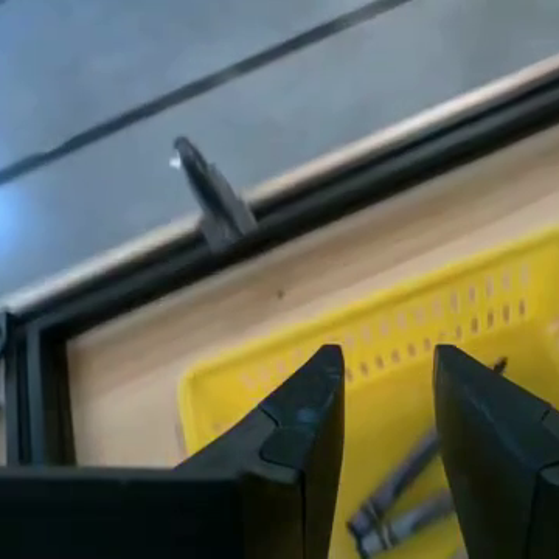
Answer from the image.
What's the straight-line gap from fingertip to the yellow bin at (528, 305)?
(1) 6.5 cm (2) 11.5 cm
Answer: 2
